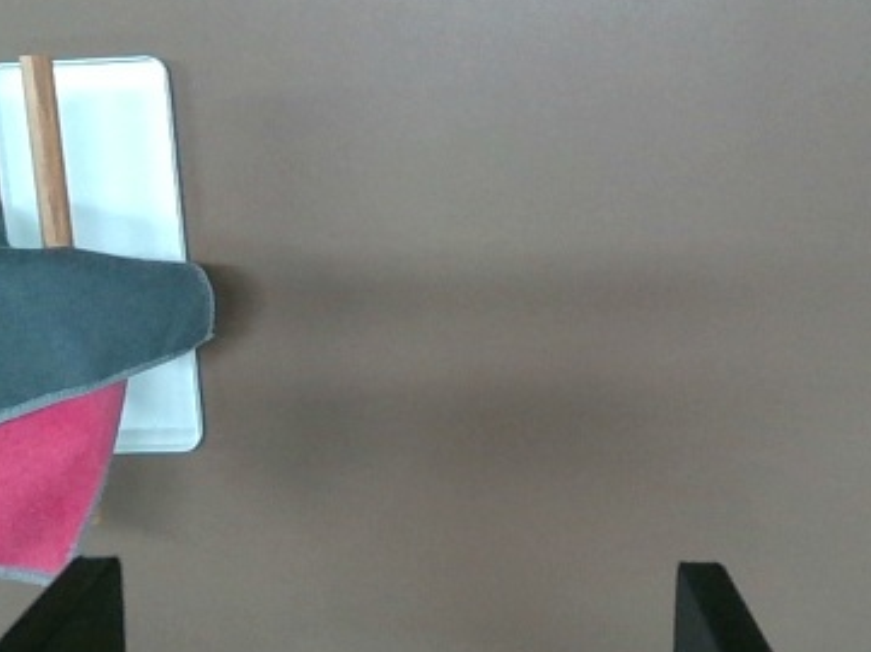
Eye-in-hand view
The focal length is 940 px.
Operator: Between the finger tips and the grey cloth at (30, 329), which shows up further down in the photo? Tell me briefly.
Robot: In the photo, the finger tips appear further down.
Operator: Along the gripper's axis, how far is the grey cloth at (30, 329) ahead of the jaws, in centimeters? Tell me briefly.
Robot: Approx. 28 cm.
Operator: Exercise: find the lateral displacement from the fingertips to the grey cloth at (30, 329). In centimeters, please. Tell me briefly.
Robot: It comes to 20 cm to the left.
